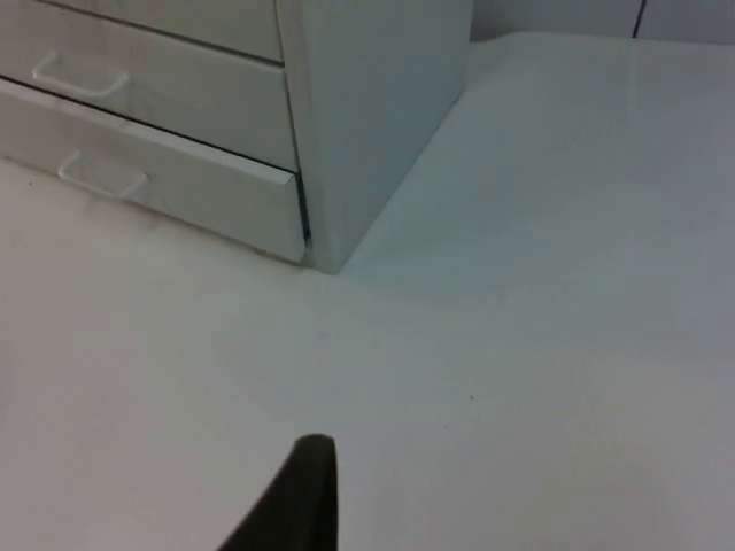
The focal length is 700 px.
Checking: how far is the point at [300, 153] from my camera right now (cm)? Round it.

44 cm

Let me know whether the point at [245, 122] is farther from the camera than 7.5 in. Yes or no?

Yes

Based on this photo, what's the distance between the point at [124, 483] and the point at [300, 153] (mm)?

230 mm

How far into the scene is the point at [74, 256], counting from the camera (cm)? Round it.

56 cm

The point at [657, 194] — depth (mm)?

574 mm

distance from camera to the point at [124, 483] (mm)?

428 mm

